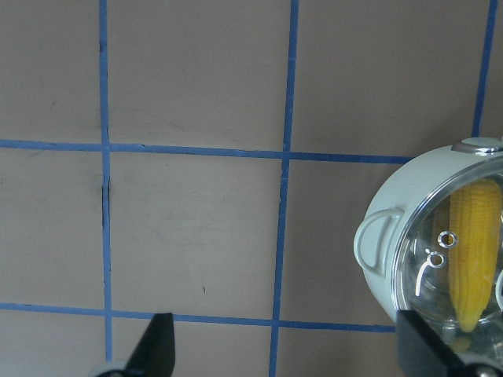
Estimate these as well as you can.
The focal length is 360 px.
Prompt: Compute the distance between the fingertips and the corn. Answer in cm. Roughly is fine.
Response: Approximately 32 cm

